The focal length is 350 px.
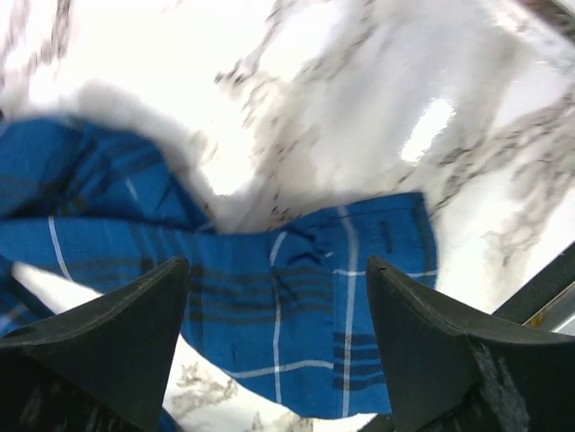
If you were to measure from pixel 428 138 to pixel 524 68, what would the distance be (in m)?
0.049

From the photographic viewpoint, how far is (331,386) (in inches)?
8.63

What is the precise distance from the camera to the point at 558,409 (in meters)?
0.047

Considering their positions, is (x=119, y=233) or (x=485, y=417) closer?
(x=485, y=417)

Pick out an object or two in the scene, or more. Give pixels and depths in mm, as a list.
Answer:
- sleeve cuff (358, 297): 201 mm

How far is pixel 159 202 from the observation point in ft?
0.584

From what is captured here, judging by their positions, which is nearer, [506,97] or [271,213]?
[506,97]

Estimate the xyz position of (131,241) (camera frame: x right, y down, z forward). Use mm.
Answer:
(-84, 13, 187)

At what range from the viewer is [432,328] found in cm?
7.9

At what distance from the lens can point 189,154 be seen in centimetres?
19.2

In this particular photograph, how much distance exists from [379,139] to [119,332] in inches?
5.59

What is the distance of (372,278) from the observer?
5.40 inches

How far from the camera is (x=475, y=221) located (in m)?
0.186

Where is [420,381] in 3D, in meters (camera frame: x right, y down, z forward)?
(0.032, 0.040, 0.087)

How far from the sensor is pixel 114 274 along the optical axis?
19.9 cm

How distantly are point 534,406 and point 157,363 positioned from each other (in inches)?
3.98

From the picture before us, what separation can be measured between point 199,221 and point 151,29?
0.321 ft

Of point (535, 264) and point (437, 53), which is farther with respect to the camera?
point (535, 264)
